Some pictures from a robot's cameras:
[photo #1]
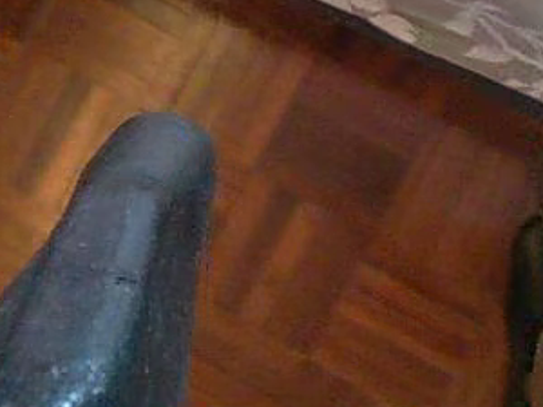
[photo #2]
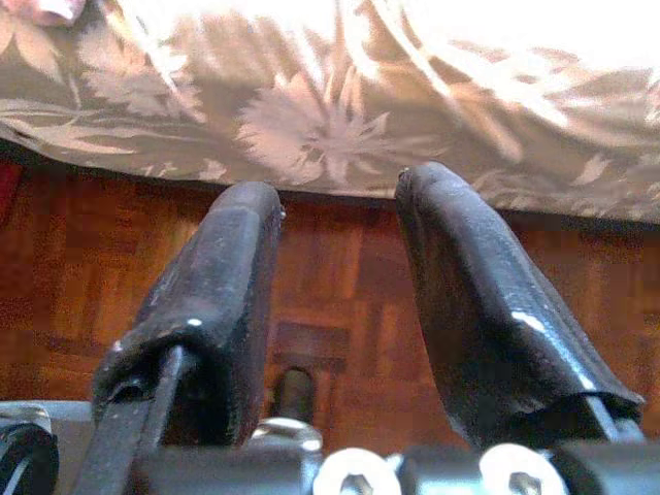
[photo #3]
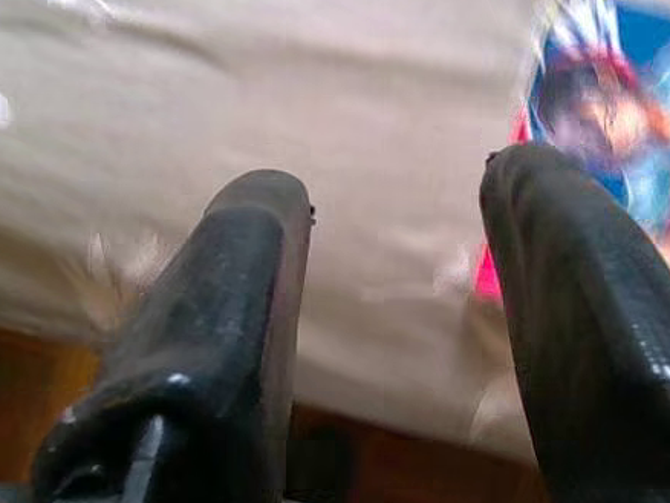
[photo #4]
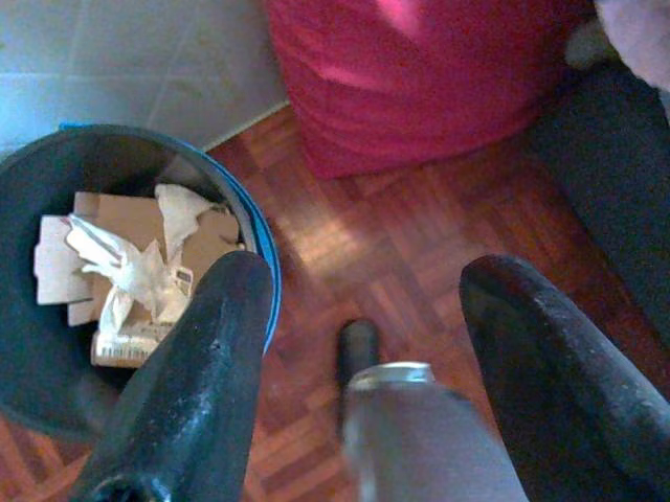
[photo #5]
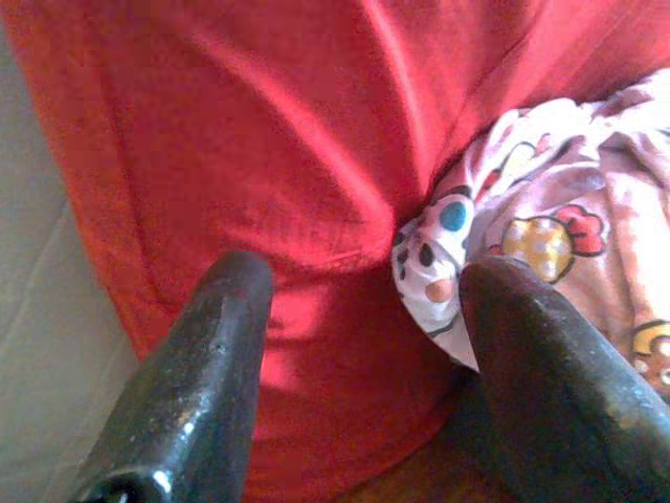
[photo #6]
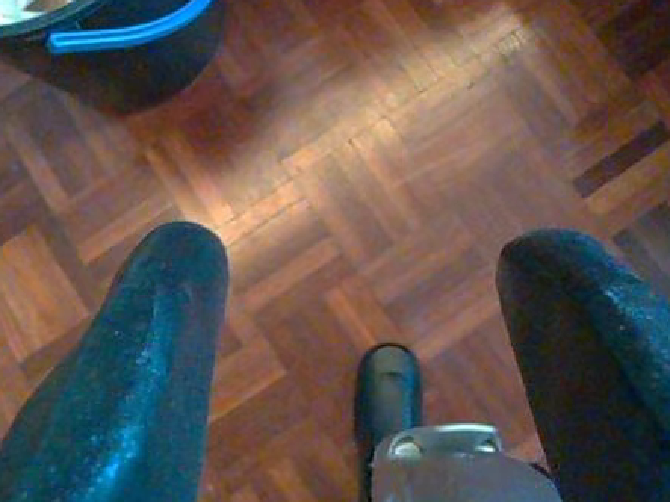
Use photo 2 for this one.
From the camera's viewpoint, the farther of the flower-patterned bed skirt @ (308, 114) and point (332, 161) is point (332, 161).
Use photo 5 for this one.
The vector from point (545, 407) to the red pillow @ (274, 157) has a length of 0.189 metres.
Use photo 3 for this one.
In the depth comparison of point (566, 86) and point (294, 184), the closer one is point (294, 184).
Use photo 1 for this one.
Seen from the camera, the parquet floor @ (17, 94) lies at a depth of 0.713 metres.
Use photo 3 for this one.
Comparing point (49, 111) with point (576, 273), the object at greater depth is point (49, 111).
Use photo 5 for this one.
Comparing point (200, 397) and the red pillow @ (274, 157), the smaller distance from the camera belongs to point (200, 397).
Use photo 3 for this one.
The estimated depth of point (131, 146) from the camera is 0.284 metres.
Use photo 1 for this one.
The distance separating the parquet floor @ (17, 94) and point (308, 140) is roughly 0.288 metres.
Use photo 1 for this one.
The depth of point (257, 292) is 0.683 metres.
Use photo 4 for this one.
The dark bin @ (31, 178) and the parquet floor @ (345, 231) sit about 0.417 metres from each other.
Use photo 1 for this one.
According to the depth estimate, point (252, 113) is 0.667 metres from the camera.
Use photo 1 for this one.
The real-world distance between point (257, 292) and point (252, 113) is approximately 0.164 metres.
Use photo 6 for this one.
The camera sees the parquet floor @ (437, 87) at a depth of 0.682 metres.
